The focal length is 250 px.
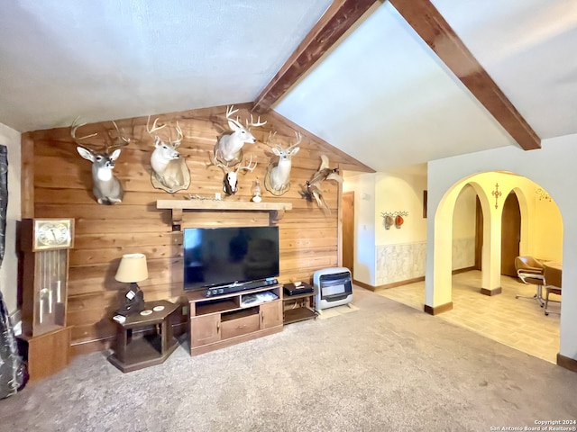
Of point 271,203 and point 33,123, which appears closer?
point 33,123

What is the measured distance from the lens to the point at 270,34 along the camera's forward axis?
1.92m

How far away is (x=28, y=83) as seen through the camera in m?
1.65

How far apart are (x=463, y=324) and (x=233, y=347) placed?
9.79ft

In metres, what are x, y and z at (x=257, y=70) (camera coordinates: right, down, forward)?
(-0.31, -1.44, 2.47)

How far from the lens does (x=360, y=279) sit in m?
5.13

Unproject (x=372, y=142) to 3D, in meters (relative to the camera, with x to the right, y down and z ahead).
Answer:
(1.25, -1.09, 3.71)

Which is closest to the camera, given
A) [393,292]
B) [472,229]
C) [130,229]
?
[130,229]

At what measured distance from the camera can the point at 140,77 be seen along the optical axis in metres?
2.00

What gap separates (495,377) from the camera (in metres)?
2.22

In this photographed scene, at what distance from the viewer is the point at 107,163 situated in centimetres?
246

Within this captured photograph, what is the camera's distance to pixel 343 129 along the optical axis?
357cm

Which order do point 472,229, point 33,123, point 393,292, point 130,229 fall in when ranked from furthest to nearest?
point 472,229 > point 393,292 > point 130,229 > point 33,123

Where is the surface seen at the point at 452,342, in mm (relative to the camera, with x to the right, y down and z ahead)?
(1843, 1427, 2824)

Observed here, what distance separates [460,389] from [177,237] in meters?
3.16

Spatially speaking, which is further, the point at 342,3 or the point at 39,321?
the point at 39,321

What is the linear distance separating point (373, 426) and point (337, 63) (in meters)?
3.01

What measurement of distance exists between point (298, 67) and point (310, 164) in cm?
176

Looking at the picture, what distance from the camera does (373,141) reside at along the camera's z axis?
3676 millimetres

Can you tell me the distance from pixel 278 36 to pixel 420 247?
497 centimetres

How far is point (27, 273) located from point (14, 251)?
25cm

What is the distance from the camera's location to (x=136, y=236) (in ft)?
9.34

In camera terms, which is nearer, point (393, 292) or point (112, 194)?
point (112, 194)
